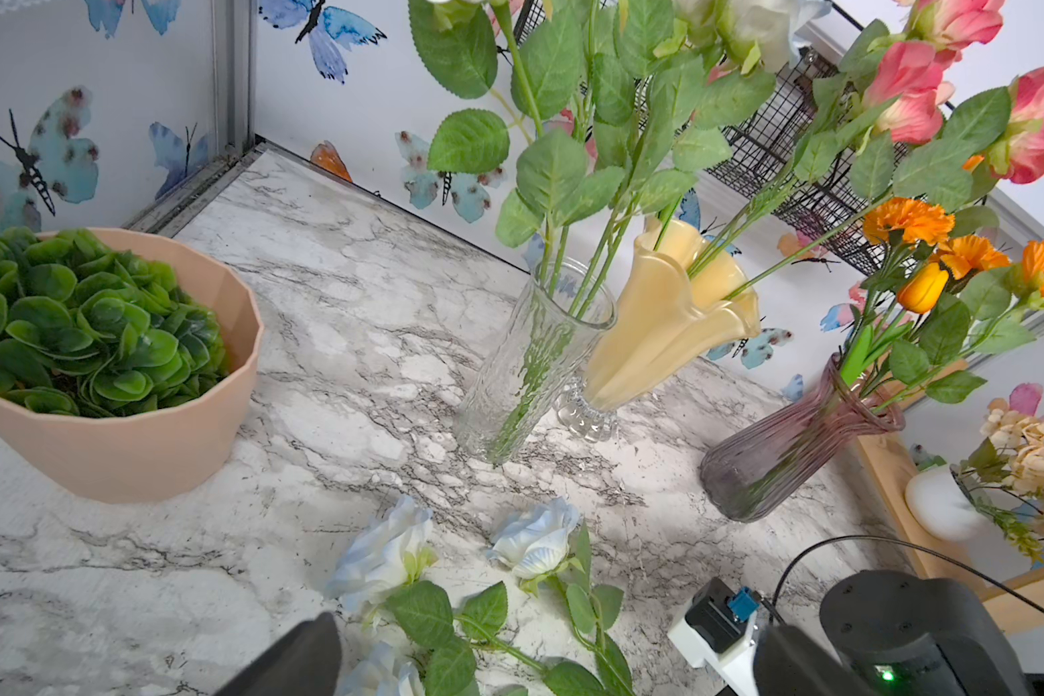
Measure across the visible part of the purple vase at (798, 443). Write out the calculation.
Actual size ≈ 19.5 cm
Opposite edges: (716, 506), (859, 398)
Size in the image = √((859 - 716)² + (506 - 398)²) = 179 px
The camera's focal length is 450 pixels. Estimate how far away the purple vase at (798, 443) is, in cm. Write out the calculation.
Depth = focal length × actual size / size in the image = 450 × 19.5 / 179 = 49.0 cm
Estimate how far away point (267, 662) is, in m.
0.08
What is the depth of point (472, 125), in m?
0.26
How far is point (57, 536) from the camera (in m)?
0.28
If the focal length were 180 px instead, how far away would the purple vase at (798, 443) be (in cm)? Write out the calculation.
Depth = focal length × actual size / size in the image = 180 × 19.5 / 179 = 19.6 cm
